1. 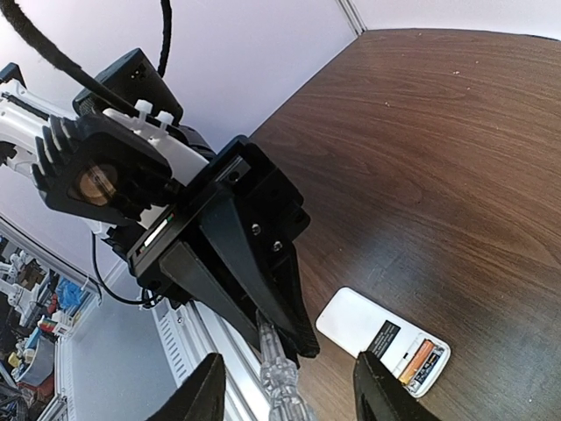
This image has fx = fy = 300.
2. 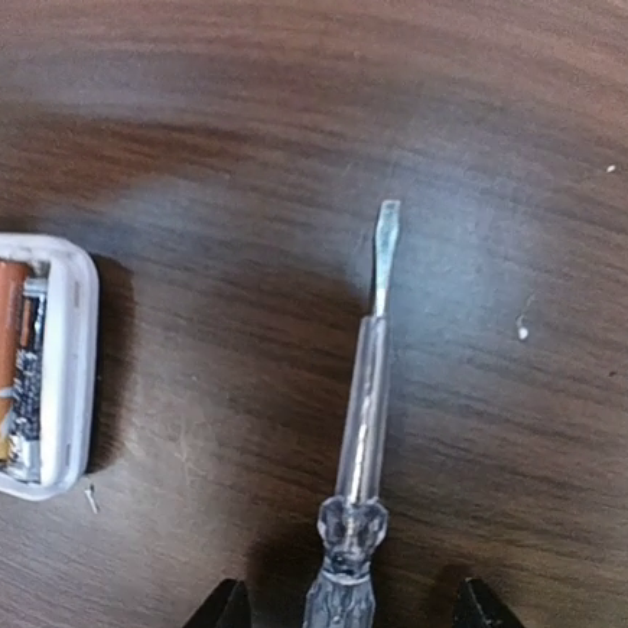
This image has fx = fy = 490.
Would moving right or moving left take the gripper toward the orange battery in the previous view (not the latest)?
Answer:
right
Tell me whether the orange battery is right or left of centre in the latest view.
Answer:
left
